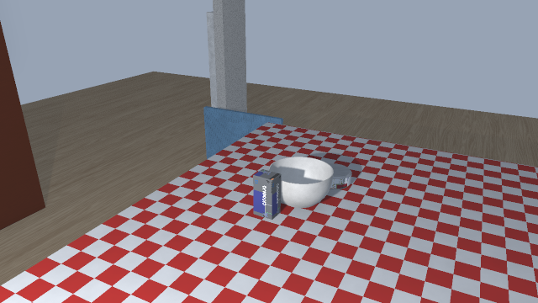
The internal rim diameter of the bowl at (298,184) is 14.2 cm.
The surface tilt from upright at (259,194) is 0 deg.
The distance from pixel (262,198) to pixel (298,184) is 8.1 cm.
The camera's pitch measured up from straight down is 67 deg.
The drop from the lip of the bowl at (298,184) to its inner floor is 7.3 cm.
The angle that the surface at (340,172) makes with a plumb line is 89 deg.
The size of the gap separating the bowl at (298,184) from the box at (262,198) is 0.5 cm.
